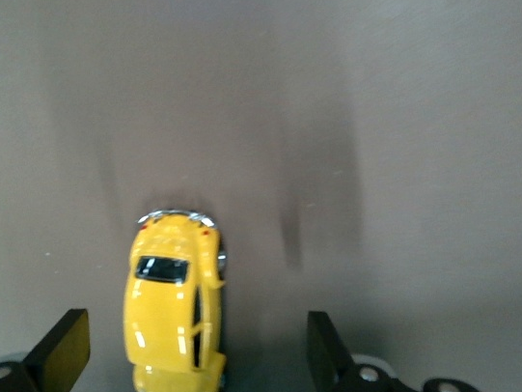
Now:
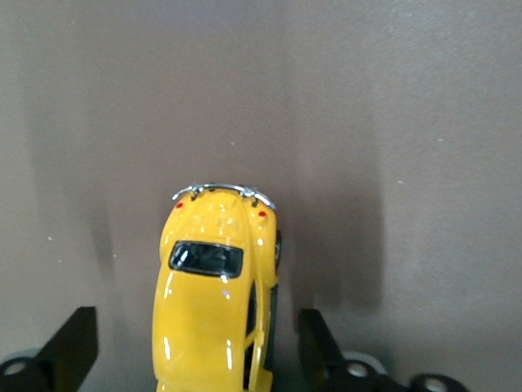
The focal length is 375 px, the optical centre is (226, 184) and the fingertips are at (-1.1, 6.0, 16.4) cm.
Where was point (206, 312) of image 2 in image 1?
[164, 310]
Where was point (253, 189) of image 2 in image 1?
[200, 213]
